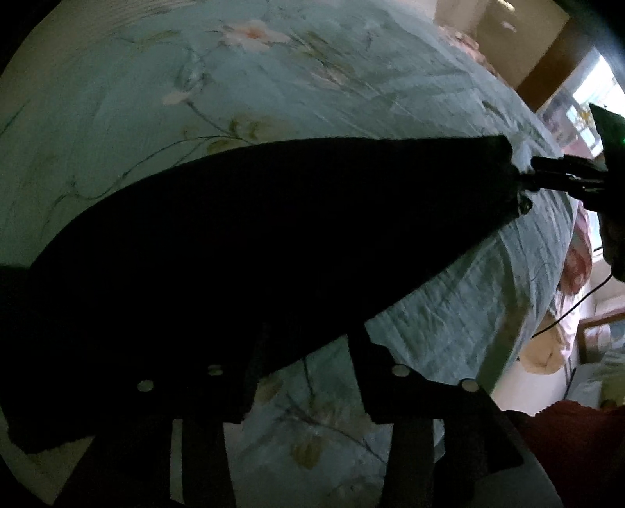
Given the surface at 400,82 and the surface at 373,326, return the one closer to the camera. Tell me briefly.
Going with the surface at 373,326.
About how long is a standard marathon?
About 42 kilometres.
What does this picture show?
It shows a dark piece of fabric laid out on a floral sheet, with dark gripper parts at the bottom and right.
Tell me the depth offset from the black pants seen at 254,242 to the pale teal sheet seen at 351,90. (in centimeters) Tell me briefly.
9.1 cm.
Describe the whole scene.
A dark piece of fabric lies across a pale blue-green sheet printed with flowers and stems. Dark gripper fingers reach in from the bottom edge, and another dark gripper-like device is at the right, by the narrow end of the fabric. Bright light comes from the upper right, where part of a room can be seen.
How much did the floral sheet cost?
The photo doesn't show what the sheet cost, so I can't tell.
